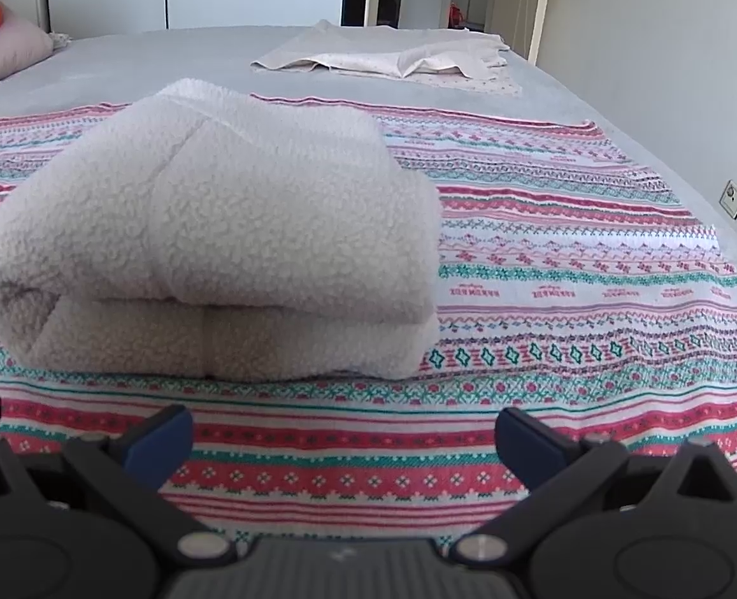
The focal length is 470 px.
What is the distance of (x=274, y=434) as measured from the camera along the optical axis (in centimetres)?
24.4

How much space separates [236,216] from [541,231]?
32.7 cm

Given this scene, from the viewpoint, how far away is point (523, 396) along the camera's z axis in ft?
0.91

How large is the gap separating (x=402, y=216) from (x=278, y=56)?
2.863ft

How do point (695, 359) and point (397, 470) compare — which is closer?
point (397, 470)

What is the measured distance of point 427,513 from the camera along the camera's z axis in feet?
0.72

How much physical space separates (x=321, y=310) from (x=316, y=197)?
0.05 metres

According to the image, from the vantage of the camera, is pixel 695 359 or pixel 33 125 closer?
pixel 695 359

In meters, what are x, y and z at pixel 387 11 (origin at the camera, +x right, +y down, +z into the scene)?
(0.172, -2.174, 3.092)

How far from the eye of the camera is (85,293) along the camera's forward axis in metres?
0.21

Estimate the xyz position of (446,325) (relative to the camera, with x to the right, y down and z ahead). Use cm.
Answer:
(5.3, 1.8, 32.0)

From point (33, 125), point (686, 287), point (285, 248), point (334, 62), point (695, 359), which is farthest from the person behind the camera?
point (334, 62)

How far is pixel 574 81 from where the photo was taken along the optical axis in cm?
172.7

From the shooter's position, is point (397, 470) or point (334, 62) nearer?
point (397, 470)

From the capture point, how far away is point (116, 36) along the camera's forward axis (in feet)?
4.03

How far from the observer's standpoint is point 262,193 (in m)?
0.21

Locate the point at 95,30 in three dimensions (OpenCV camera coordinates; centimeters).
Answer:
(-135.5, -136.8, 180.6)

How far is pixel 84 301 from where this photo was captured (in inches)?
8.94

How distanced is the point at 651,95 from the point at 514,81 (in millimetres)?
796

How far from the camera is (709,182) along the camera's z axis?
3.697 ft

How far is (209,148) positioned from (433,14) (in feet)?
12.44

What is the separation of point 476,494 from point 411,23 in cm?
385.9

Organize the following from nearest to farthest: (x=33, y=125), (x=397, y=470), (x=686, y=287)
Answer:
(x=397, y=470)
(x=686, y=287)
(x=33, y=125)
